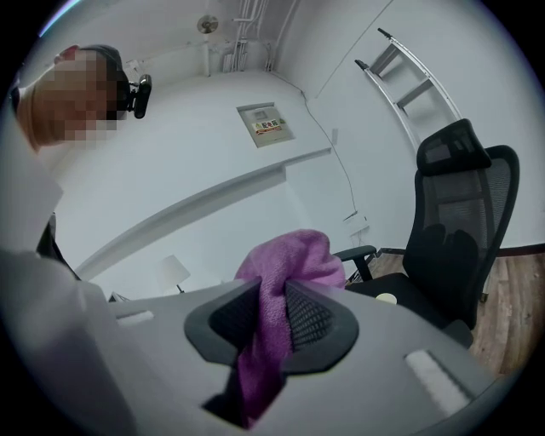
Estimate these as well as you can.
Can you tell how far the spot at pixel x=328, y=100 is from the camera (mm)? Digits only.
1075

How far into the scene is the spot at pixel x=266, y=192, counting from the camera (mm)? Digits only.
1175

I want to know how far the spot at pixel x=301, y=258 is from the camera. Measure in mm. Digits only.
110

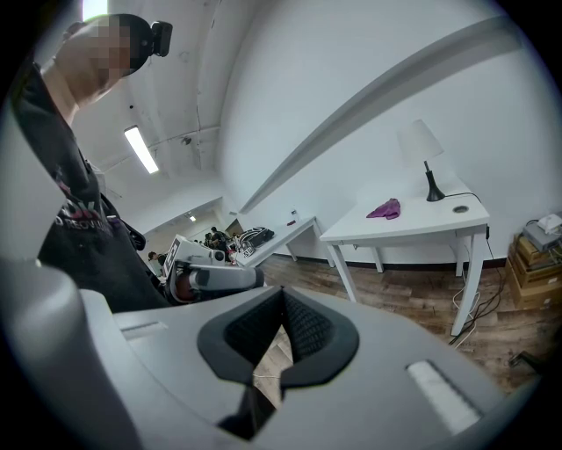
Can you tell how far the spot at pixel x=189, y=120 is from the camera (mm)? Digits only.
1697

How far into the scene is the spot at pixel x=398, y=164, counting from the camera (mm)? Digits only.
707

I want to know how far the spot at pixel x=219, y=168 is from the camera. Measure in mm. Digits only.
3144

